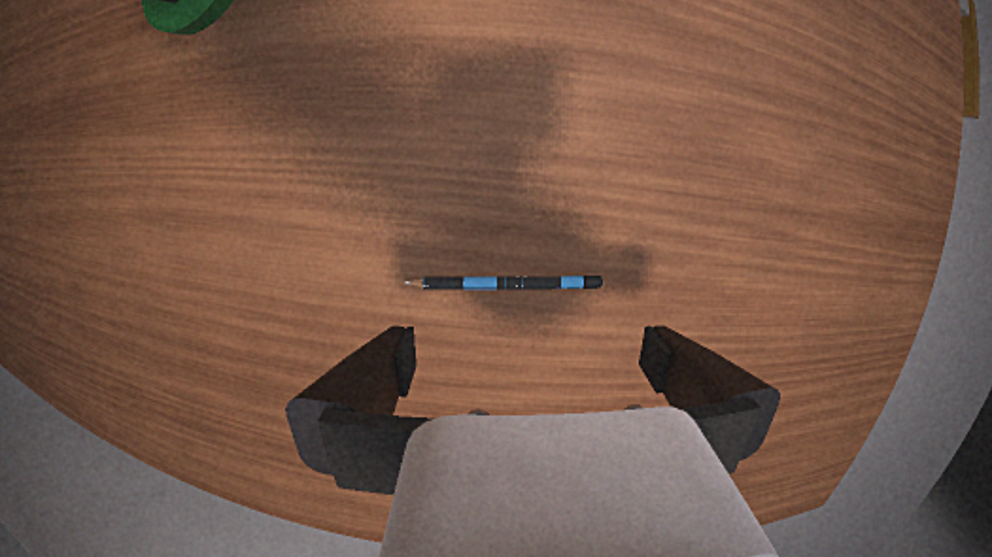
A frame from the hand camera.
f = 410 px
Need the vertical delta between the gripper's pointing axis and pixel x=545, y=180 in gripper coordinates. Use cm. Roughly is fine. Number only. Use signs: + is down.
-5
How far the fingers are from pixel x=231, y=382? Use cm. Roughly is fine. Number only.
26
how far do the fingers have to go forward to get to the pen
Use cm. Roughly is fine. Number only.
8
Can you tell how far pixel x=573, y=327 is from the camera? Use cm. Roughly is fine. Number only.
24
